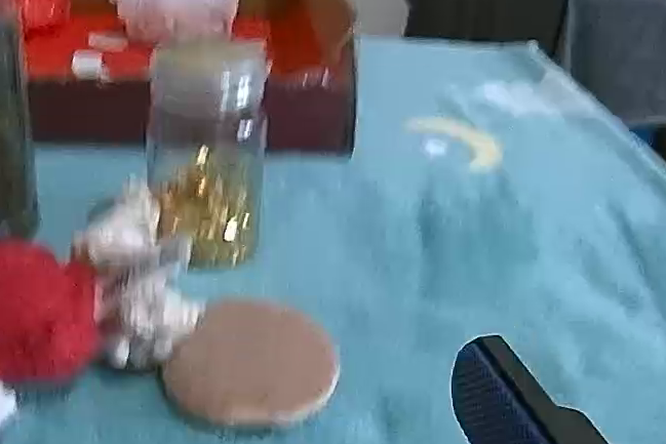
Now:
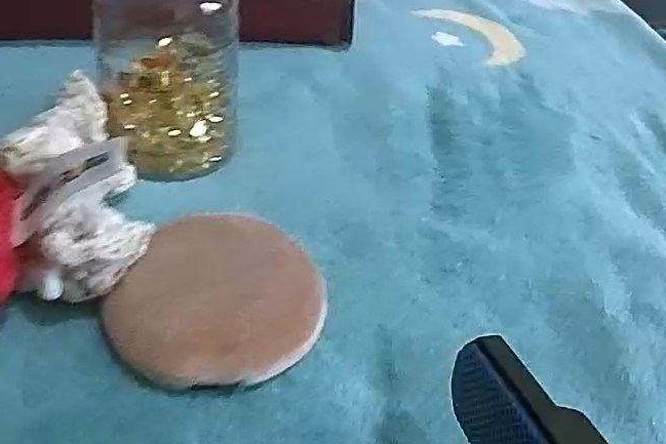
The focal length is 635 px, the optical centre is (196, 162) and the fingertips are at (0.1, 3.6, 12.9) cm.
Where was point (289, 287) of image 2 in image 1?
[309, 353]
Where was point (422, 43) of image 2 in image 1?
[413, 153]
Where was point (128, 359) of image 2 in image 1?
[184, 408]
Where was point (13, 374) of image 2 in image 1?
[91, 419]
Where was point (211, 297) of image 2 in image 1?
[248, 361]
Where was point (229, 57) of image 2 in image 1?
[256, 170]
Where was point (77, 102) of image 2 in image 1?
[137, 204]
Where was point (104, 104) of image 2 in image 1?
[158, 206]
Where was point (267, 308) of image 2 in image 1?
[292, 369]
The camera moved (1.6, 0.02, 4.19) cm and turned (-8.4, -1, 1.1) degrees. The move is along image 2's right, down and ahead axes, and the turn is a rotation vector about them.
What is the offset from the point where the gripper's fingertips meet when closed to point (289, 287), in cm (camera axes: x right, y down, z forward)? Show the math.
Same point in image 1: (309, 353)
Lens distortion: too large to triangulate
Estimated depth ≈ 14.7 cm
Right of the camera = (x - centre x) · depth / focal length = (289 - 196) · 14.7 / 635 = 2.2 cm
Down from the camera = (y - centre y) · depth / focal length = (287 - 162) · 14.7 / 635 = 2.9 cm
Offset = (right, down, depth) - fingertips = (2.2, 2.9, 14.7) - (0.1, 3.6, 12.9) = (2.1, -0.7, 1.8) cm
Between the fingers? no
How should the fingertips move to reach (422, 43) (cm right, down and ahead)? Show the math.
Same point in image 1: (413, 153)
Lens distortion: too large to triangulate
Estimated depth ≈ 28.1 cm
Right of the camera ≈ 10.6 cm
Down from the camera ≈ -5.6 cm
Offset = (right, down, depth) - fingertips = (10.6, -5.6, 28.1) - (0.1, 3.6, 12.9) = (10.5, -9.2, 15.2) cm
Between the fingers? no
